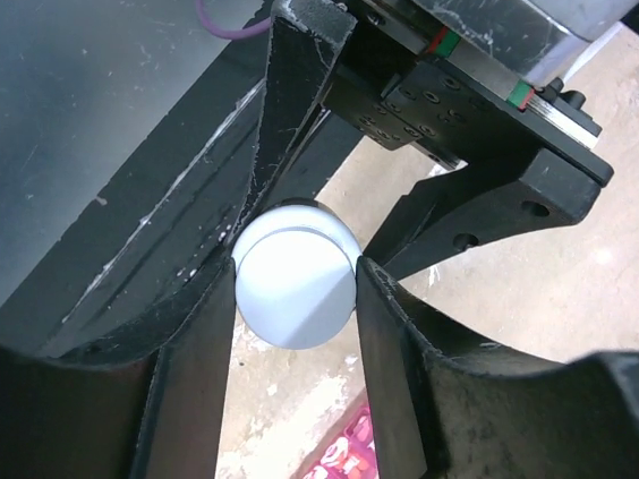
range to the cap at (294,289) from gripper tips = 12 mm
